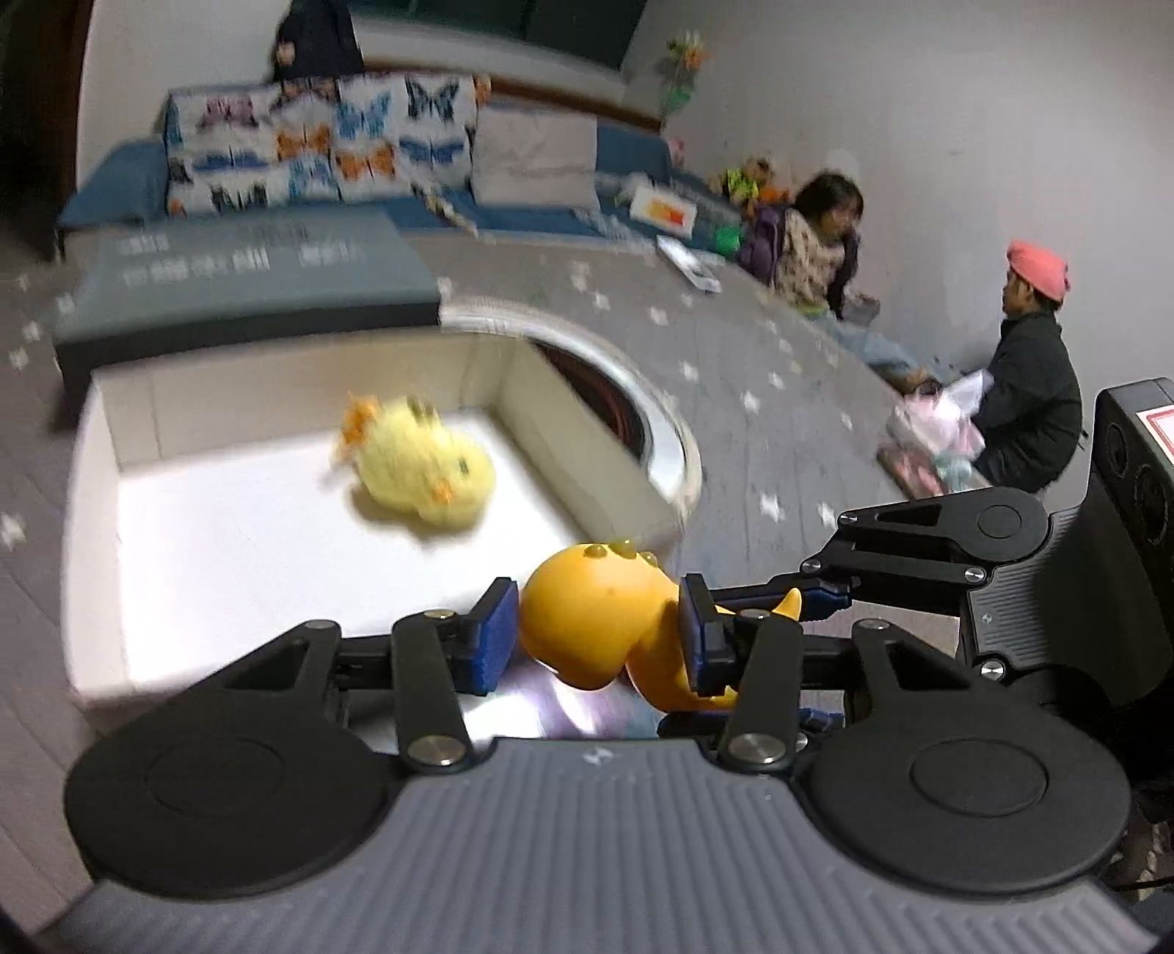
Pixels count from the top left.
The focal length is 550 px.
the yellow plush chick seen at (417, 461) measured width: 6 centimeters
the yellow plush chick seen at (417, 461) range from camera: 26 centimeters
deeper of the white box seen at (219, 543) and the grey lid seen at (243, 287): the grey lid
Distance (the white box seen at (219, 543), the yellow plush chick seen at (417, 461)): 12 centimeters
